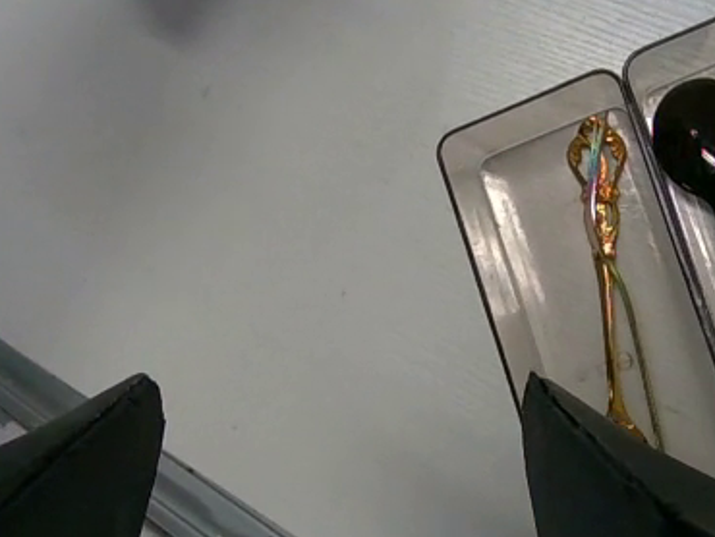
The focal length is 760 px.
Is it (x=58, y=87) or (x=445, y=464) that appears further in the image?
(x=58, y=87)

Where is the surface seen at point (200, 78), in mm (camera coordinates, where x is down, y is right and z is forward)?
(-109, -90, 443)

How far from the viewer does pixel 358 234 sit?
40.0 centimetres

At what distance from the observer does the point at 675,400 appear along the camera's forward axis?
1.091 feet

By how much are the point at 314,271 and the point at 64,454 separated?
310mm

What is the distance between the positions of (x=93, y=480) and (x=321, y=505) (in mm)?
311

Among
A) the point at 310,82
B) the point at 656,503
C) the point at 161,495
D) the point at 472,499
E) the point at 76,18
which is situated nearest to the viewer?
the point at 656,503

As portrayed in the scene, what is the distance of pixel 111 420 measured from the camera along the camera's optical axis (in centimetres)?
11.9

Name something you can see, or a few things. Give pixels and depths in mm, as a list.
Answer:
- tray (474,230): 374 mm

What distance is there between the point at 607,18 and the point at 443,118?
88 mm

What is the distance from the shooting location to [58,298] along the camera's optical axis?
486 mm

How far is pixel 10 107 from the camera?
1.659ft

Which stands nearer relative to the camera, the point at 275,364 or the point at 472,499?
the point at 472,499

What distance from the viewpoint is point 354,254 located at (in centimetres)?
40.0

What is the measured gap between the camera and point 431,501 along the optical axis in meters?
0.38

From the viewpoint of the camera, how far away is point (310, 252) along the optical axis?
411 mm

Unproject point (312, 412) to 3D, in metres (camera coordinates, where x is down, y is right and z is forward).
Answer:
(0.078, -0.025, 0.409)

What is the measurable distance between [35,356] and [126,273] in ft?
0.31
